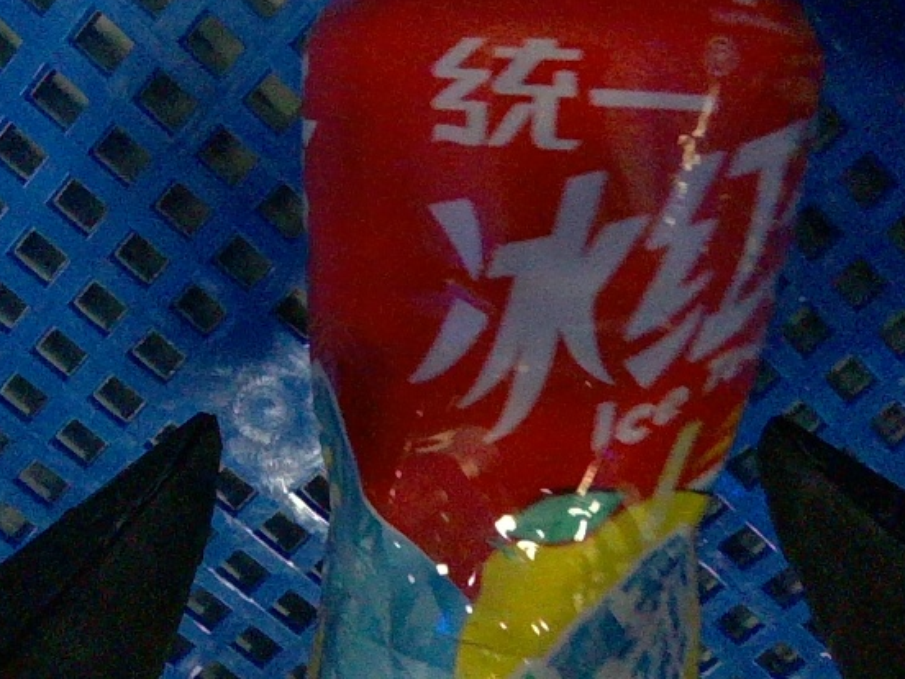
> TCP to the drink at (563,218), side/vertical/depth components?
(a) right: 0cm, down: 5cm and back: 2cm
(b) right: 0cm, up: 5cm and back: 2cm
(b) right: 0cm, up: 5cm and back: 2cm
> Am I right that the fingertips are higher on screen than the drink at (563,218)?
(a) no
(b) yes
(a) no
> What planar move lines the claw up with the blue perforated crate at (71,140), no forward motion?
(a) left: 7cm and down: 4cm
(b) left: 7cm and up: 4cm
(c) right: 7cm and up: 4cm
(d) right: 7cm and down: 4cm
(b) left: 7cm and up: 4cm
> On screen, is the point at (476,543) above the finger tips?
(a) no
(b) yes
(a) no
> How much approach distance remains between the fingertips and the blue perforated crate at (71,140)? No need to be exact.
4cm.
